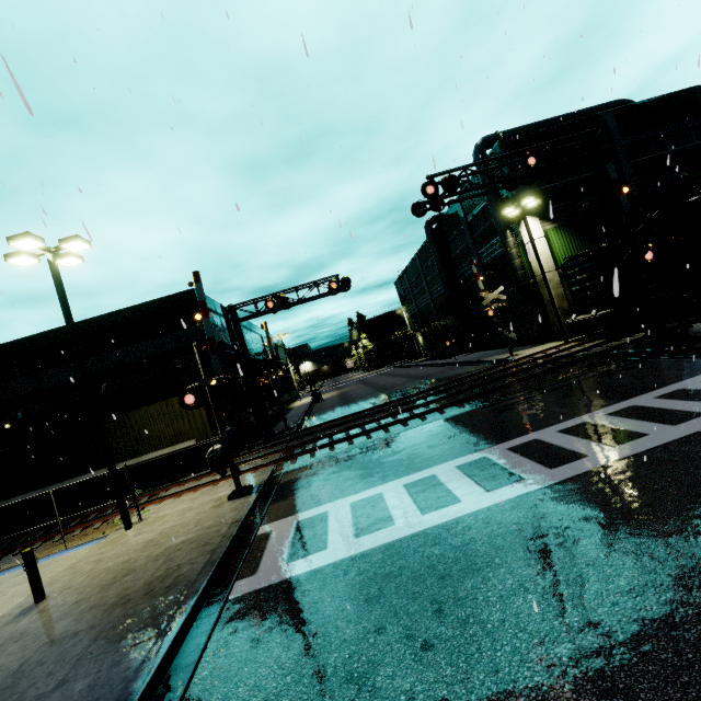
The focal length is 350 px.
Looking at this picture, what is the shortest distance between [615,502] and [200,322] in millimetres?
22976

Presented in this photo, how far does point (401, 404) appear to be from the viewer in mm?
19453

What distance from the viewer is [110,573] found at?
830 centimetres

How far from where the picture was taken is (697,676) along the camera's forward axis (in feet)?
9.37

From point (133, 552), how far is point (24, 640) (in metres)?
2.84

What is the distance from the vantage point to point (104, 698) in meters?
4.32

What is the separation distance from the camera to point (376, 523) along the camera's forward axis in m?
7.21

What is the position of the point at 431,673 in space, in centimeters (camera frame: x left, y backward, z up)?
(-83, -360, -332)

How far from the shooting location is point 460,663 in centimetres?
361

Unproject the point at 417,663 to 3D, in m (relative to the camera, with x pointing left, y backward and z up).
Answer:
(-0.72, -3.76, -3.36)

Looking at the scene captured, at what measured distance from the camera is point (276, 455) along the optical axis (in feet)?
53.1

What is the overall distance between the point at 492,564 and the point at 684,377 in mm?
9510

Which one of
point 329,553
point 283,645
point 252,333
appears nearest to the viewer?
point 283,645

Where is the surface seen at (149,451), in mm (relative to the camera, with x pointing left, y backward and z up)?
(10447, -18219, -5266)

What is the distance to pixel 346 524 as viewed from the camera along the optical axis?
758cm

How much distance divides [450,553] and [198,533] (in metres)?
6.76

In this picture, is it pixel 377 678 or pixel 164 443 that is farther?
pixel 164 443

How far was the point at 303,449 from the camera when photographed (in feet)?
52.3

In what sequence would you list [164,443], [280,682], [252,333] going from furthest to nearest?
[252,333] → [164,443] → [280,682]

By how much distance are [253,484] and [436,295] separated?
3946 cm

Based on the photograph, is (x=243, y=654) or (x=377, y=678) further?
(x=243, y=654)

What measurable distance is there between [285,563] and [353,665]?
3.07 m

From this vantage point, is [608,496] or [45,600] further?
[45,600]
